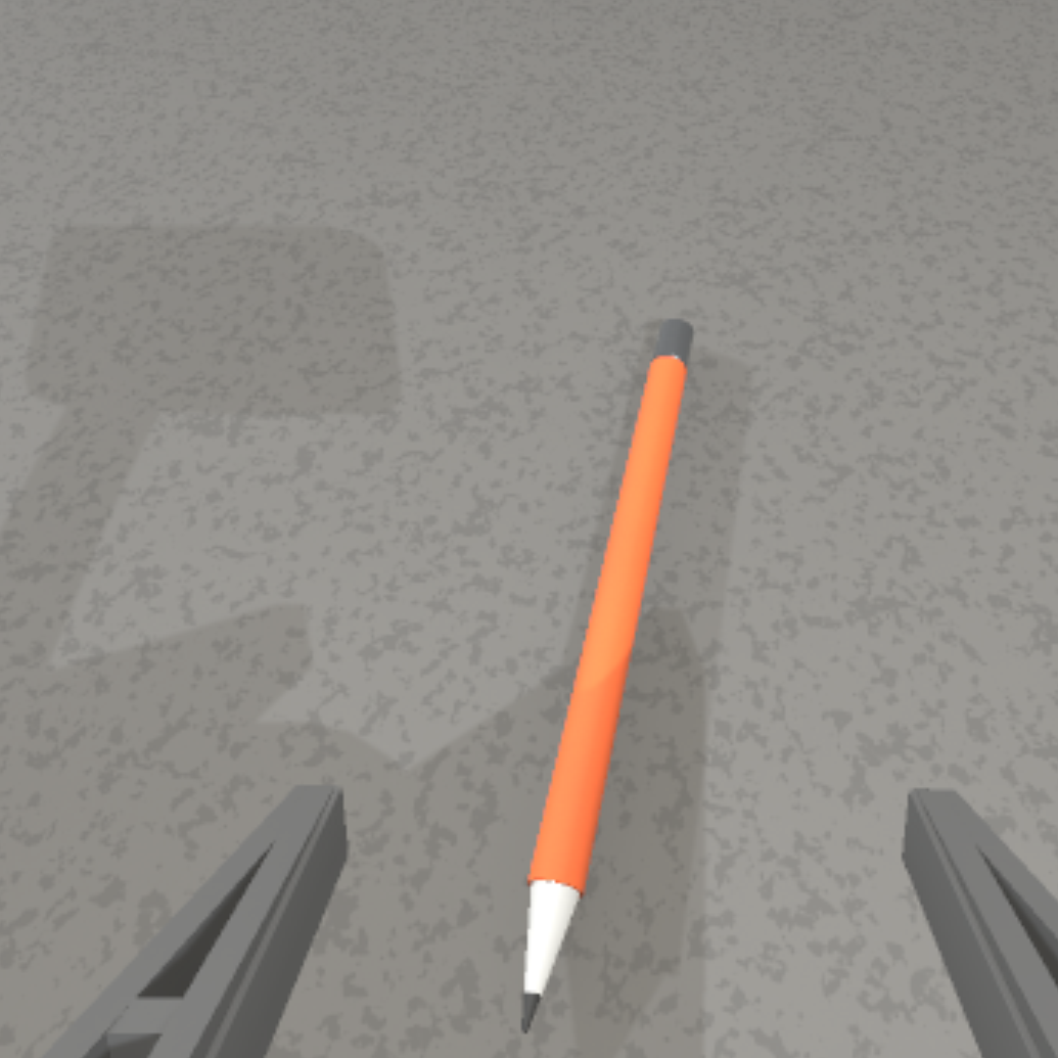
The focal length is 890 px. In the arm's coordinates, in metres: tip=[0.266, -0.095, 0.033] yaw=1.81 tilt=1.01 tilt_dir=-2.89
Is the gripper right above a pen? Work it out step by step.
Pen: at (602, 670)
Where the gripper would land if lowered vertically: (630, 932)
Error right in the picture ≈ -0.005 m
Error up in the picture ≈ 0.039 m
Picture right, in the arm's axes = (cos(yaw), sin(yaw)) = (cos(1.81), sin(1.81)) = (-0.237, 0.972)
Picture up, in the arm's axes = (-sin(yaw), cos(yaw)) = (-0.972, -0.237)
Move = error right × picture right + error up × picture up = -0.005 × (-0.237, 0.972) + 0.039 × (-0.972, -0.237) = (-0.037, -0.014) m
Goal = tip + move = (0.266, -0.095) + (-0.037, -0.014) = (0.229, -0.109) m
Length of the move = √((-0.037)² + (-0.014)²) = 0.040 m
Lined up (within 0.02 m)? 0.040 ≥ 0.02, so no
